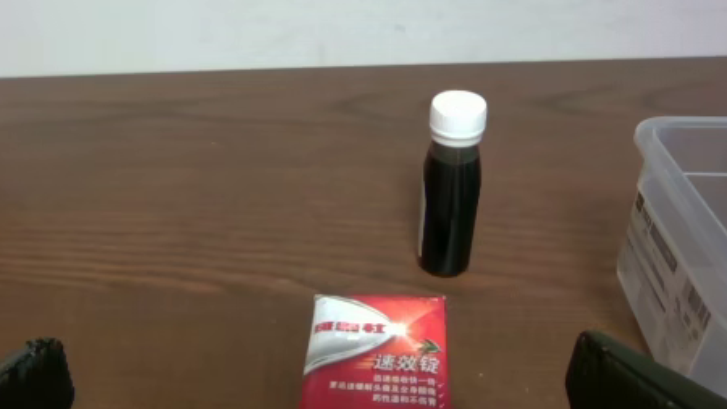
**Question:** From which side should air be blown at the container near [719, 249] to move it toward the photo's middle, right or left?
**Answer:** Right

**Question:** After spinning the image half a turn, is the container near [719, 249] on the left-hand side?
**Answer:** Yes

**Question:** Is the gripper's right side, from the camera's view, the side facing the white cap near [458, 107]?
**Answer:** Yes

